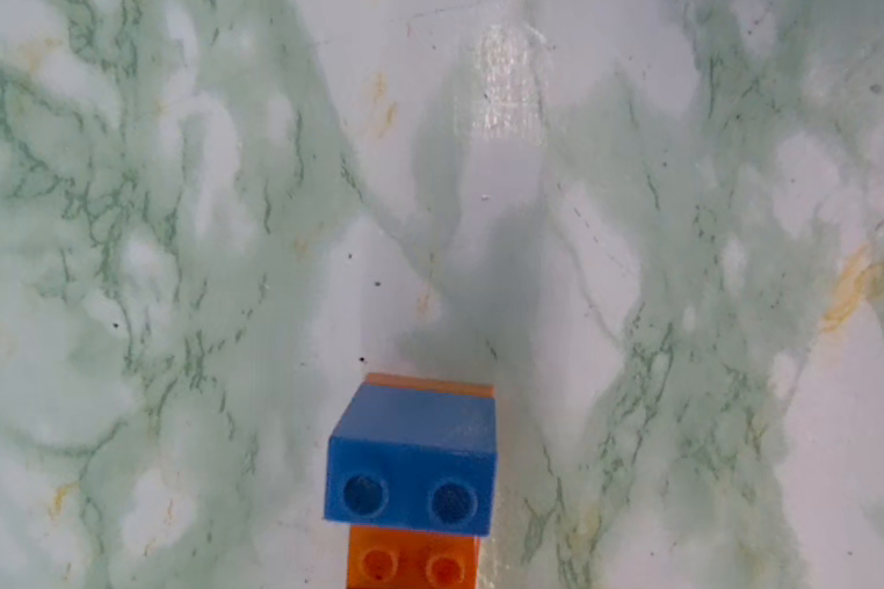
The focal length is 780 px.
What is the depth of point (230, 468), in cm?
19.1
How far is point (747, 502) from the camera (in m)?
0.195
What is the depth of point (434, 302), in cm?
18.5
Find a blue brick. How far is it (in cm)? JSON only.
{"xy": [415, 438], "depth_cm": 14.8}
